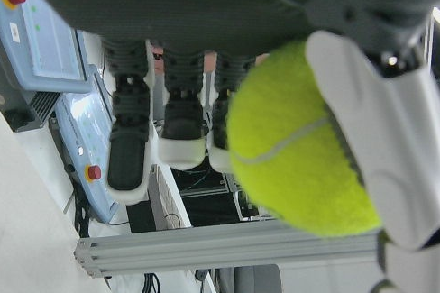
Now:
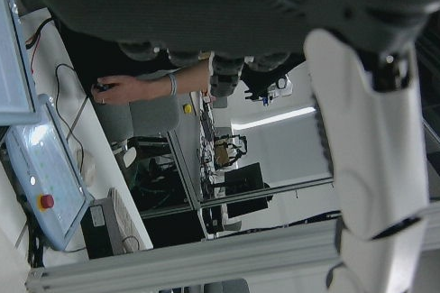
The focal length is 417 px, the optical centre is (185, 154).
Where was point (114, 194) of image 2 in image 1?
[157, 171]
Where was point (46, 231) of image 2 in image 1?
[92, 202]
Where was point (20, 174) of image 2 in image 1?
[69, 143]
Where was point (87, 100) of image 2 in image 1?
hidden
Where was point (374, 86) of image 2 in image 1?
on the gripper
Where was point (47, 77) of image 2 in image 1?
[94, 47]
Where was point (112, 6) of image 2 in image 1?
on the gripper
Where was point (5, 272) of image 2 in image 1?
[55, 240]
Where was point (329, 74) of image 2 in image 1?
on the gripper
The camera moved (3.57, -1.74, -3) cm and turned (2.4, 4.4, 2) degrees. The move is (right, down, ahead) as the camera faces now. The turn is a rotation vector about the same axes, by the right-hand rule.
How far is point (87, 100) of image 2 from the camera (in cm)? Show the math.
Same point in image 1: hidden, so can't triangulate
Depth by eye ~ 123.0 cm
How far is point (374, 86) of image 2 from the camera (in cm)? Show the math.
Same point in image 1: it moves with the camera, so can't triangulate
Depth by eye ~ 7.6 cm
